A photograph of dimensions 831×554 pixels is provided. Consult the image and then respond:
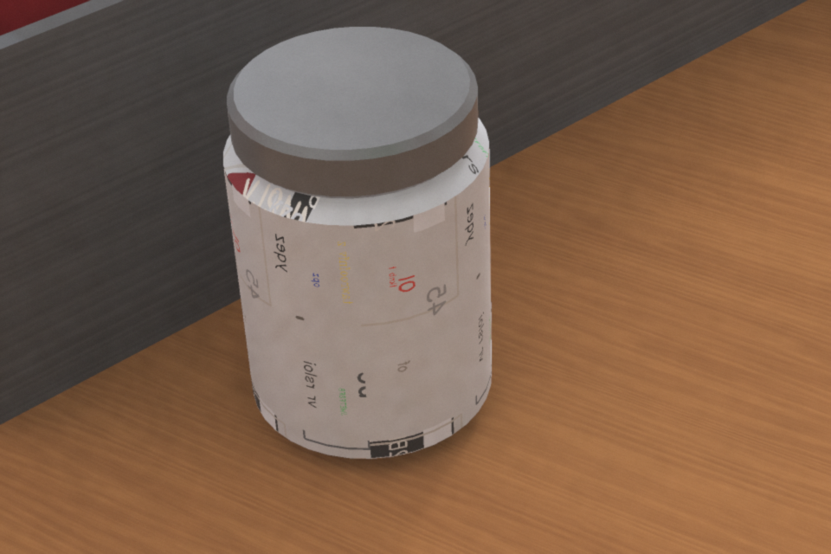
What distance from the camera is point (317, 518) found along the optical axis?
1.515 feet

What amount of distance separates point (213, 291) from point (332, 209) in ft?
0.398

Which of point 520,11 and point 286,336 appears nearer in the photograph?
point 286,336

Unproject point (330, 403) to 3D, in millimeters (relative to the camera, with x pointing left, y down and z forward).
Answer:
(24, 36, 460)

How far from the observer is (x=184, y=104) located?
0.489m

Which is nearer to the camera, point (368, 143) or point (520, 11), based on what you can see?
point (368, 143)

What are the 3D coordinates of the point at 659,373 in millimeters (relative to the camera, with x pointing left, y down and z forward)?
(-75, 30, 505)

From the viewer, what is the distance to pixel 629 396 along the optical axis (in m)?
0.497

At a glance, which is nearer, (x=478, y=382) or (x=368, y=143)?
(x=368, y=143)

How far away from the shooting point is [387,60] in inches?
17.60

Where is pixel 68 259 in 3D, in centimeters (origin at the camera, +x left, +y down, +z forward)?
(10.3, -0.5, 48.6)

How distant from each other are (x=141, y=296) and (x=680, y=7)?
9.79 inches

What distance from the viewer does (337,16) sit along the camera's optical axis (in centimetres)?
51.4

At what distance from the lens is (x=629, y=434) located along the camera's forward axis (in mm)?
484

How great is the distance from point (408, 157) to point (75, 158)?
0.363 feet

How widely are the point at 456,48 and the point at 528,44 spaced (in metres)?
0.036

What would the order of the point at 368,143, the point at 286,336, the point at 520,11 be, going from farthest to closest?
the point at 520,11 → the point at 286,336 → the point at 368,143

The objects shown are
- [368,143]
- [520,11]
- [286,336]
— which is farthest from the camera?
[520,11]

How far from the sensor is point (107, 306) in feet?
1.657

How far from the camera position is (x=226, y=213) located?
520mm

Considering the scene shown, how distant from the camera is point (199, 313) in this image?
53.3cm

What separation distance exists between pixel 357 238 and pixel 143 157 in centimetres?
9.5

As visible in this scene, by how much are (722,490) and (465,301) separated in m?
0.092
